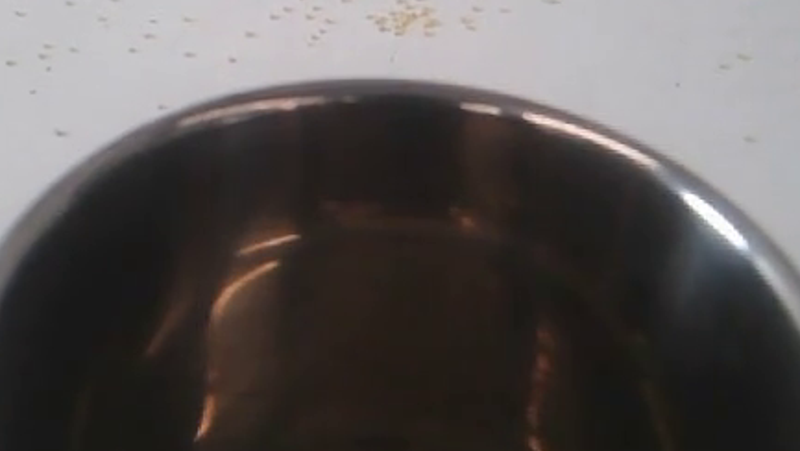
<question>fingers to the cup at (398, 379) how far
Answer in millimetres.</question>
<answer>7 mm.</answer>
